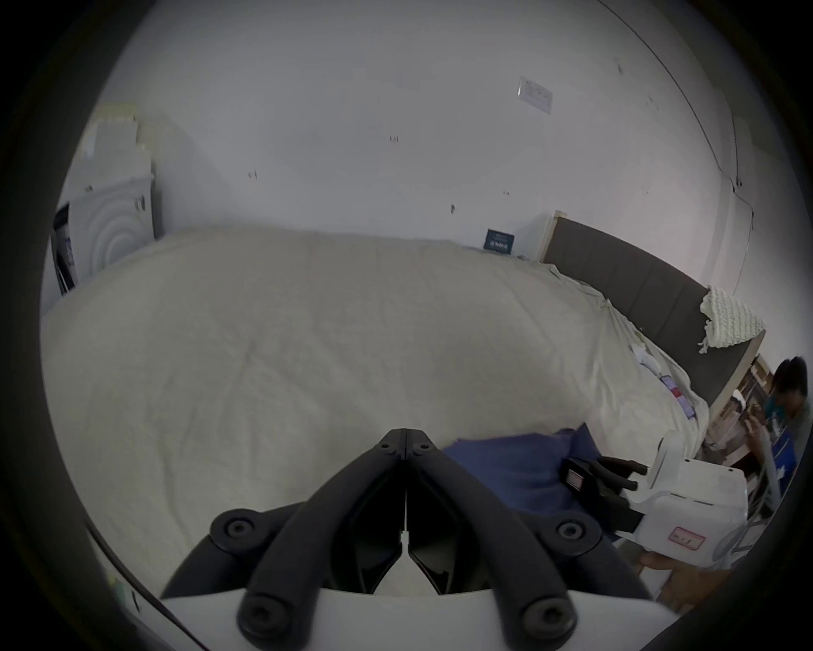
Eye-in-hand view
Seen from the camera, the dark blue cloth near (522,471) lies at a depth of 20.8 cm.
